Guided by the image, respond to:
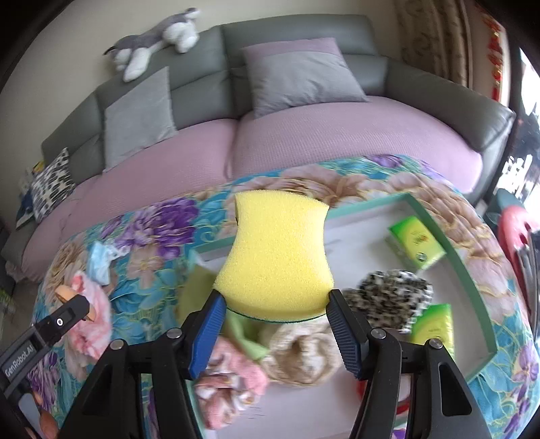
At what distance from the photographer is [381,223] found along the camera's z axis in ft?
0.774

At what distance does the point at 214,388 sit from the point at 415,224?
262 mm

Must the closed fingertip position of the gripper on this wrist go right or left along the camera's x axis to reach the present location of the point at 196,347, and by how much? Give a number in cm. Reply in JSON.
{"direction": "left", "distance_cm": 3.2}

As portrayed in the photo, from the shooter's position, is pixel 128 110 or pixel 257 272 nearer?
pixel 257 272

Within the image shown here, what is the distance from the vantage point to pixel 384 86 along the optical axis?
0.674 meters

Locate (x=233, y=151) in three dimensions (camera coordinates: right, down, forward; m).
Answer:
(-0.112, -0.240, 0.526)

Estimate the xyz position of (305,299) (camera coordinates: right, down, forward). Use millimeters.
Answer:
(18, 34, 112)

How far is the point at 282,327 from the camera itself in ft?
0.475

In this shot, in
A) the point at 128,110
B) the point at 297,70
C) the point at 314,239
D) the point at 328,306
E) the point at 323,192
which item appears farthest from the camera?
the point at 128,110

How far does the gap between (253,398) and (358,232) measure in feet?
0.687

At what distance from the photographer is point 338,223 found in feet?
0.797

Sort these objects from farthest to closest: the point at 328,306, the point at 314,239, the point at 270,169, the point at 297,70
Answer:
the point at 297,70 → the point at 270,169 → the point at 314,239 → the point at 328,306

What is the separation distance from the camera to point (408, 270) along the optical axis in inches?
7.39

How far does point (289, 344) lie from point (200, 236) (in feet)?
0.667

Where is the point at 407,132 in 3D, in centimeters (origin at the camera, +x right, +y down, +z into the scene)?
(34.4, -27.4, 40.2)

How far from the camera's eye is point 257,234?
0.135m

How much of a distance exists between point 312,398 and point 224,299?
0.124 metres

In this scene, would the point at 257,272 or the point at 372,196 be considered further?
the point at 372,196

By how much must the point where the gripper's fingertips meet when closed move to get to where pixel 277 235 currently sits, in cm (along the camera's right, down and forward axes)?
(0.2, -3.8, 0.4)

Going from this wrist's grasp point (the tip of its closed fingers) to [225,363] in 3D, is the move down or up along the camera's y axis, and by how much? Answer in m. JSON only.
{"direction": "down", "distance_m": 0.057}

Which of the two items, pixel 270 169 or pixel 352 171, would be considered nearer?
pixel 352 171

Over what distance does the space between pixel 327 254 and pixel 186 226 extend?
0.220 metres

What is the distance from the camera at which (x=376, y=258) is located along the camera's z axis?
0.210 metres

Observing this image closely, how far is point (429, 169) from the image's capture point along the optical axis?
0.980 ft

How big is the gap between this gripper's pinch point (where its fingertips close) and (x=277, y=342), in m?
0.045

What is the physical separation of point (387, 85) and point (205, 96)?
831mm

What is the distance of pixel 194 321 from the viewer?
8.6 centimetres
